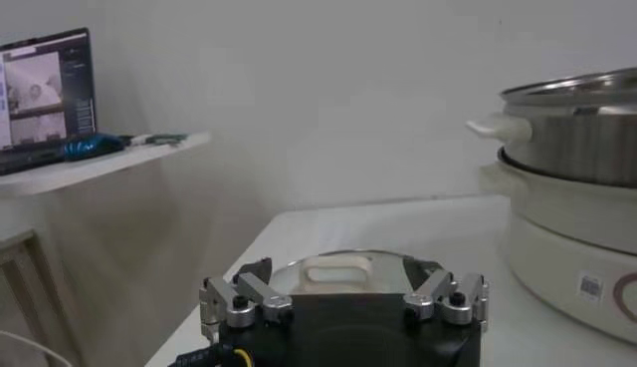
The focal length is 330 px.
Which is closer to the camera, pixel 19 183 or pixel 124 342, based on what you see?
pixel 19 183

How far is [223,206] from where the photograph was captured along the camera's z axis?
2.650 feet

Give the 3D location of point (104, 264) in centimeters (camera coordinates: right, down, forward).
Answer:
(-63.4, 22.7, 94.4)

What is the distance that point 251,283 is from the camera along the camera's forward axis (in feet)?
0.59

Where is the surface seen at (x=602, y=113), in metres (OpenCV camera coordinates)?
(0.213, -0.055, 0.245)

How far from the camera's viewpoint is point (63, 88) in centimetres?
68.7

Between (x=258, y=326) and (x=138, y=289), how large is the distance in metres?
0.97

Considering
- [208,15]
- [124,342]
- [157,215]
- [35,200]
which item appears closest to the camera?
[208,15]

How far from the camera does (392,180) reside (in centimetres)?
70.5

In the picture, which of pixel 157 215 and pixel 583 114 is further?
pixel 157 215

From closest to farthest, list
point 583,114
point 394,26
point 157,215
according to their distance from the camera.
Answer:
point 583,114, point 394,26, point 157,215

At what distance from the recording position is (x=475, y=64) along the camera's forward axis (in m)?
0.61

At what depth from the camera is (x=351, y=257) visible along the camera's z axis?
1.193 ft

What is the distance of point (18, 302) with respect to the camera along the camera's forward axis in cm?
93.4

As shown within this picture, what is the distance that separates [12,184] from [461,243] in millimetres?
568

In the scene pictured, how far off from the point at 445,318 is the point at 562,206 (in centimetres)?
21.5

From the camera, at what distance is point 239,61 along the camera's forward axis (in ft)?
2.29

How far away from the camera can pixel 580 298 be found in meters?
0.29

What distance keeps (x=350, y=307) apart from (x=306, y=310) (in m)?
0.02

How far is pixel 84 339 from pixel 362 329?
4.214 ft

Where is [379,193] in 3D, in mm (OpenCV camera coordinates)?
(127, 16, 719)

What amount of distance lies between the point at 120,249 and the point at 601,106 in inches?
41.49

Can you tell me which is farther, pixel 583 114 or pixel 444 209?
pixel 444 209
